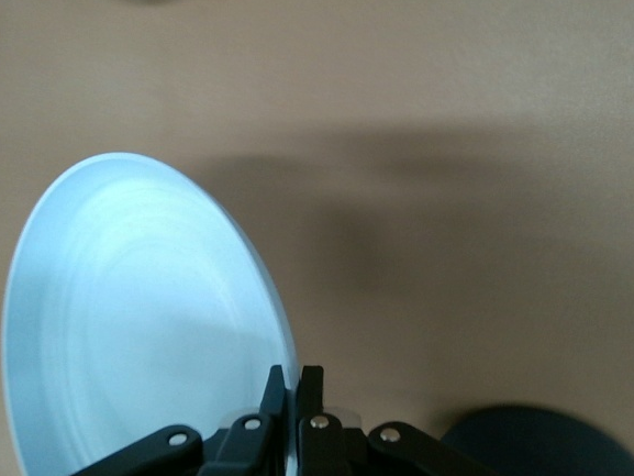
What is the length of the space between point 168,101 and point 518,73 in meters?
0.262

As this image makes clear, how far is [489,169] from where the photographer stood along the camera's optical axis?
27.1 centimetres

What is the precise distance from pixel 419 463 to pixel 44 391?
23.9 cm

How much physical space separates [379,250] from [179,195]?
0.506ft

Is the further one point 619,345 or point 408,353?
point 408,353

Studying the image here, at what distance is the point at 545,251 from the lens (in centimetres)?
27.1

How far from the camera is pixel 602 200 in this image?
251mm

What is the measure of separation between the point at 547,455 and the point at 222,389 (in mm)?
211

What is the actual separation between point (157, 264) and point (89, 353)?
0.247 feet

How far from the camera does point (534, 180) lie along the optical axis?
26.3cm

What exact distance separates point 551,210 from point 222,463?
0.247 m

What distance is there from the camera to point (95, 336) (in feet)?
0.823

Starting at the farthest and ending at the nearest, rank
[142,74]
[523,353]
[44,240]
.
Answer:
1. [142,74]
2. [523,353]
3. [44,240]

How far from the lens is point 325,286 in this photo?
0.335 m

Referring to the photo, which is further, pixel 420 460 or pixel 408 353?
pixel 408 353

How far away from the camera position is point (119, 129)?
375 millimetres

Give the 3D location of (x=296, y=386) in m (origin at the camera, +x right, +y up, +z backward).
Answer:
(-0.007, -0.051, -0.148)

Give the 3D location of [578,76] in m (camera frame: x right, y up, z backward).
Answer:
(0.151, 0.093, -0.240)

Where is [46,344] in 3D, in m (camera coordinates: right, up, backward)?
(-0.159, -0.063, -0.251)

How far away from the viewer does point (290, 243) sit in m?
0.338

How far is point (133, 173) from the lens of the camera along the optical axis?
0.214 metres

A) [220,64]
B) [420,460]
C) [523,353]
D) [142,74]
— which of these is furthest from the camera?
[142,74]

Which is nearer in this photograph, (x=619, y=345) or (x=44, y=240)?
(x=44, y=240)
